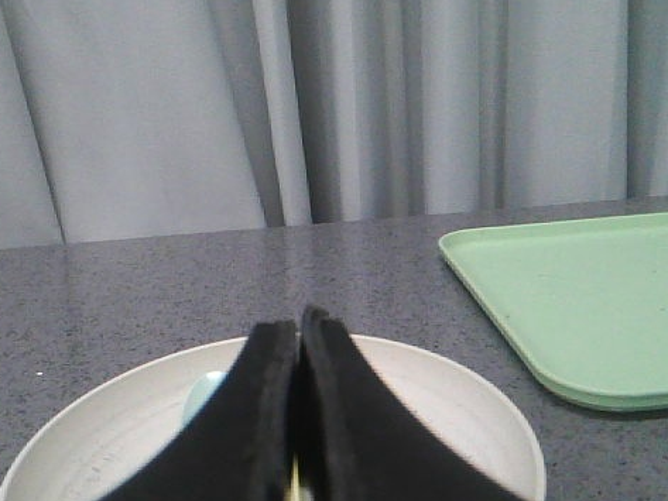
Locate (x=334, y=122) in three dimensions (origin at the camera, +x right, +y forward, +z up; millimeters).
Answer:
(0, 649, 122)

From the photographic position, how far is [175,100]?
24.32 inches

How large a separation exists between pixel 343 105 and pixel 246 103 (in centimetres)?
9.1

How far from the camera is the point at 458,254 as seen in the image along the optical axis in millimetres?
548

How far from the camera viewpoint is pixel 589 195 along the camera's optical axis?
0.690 m

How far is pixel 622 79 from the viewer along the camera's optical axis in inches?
25.76

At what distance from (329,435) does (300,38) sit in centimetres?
58.7

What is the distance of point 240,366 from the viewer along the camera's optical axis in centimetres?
10.2

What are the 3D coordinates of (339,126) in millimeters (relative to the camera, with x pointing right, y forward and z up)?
(5, 645, 117)

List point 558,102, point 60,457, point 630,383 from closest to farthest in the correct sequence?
1. point 60,457
2. point 630,383
3. point 558,102

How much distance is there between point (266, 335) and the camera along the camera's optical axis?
11.5 cm

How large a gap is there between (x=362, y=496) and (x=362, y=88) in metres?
0.591

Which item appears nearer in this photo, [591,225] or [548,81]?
[591,225]

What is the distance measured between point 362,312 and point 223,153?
0.253 metres

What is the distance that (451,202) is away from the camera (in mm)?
678

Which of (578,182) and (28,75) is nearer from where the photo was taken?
(28,75)

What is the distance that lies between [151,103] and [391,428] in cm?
58.1

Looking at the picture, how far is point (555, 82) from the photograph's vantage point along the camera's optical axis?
2.135 feet

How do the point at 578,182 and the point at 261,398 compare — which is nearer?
the point at 261,398

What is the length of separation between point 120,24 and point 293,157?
193mm

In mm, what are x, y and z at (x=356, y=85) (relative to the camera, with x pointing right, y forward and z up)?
(21, 629, 152)

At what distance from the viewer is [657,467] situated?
0.962 feet

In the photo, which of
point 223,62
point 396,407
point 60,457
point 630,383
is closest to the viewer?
point 396,407
